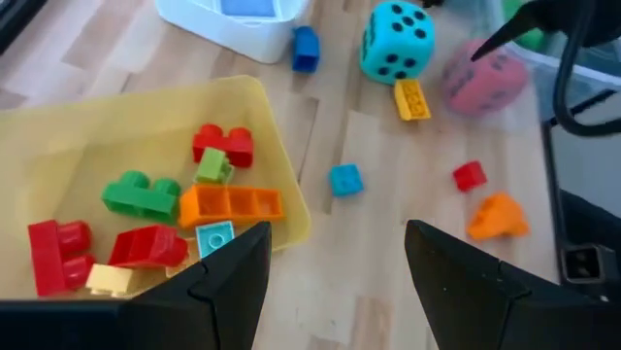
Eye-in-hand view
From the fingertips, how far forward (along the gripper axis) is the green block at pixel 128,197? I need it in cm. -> 17.4 cm
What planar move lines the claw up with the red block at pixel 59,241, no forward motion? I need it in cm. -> left 23.5 cm, down 9.1 cm
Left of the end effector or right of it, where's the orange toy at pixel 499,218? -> right
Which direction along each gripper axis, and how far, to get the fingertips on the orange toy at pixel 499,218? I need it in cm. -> right 22.0 cm, down 12.4 cm, forward 25.1 cm
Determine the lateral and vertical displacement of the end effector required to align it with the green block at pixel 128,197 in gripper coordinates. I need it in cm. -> left 18.6 cm, down 6.3 cm
